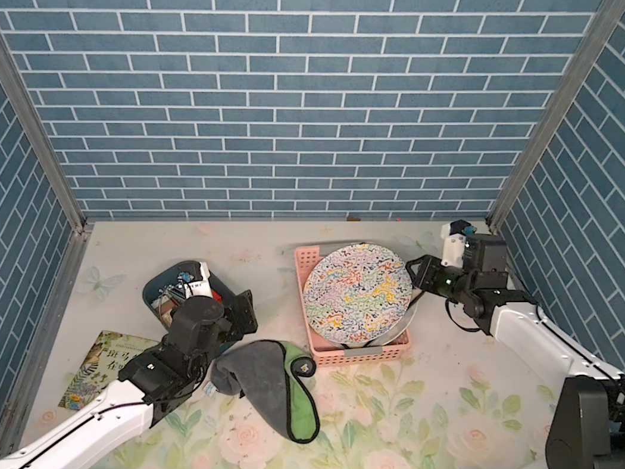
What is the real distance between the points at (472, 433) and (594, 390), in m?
0.466
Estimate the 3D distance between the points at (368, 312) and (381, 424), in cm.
22.9
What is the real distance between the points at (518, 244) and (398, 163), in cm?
40.0
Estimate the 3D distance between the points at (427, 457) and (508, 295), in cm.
37.3
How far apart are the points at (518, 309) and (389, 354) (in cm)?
35.6
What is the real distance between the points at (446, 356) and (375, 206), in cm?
45.9
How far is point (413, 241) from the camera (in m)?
1.196
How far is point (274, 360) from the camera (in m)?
0.926
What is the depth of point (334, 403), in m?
0.902
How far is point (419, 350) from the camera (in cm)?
96.7
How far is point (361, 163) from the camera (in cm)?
112.3
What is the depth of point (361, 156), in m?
1.109
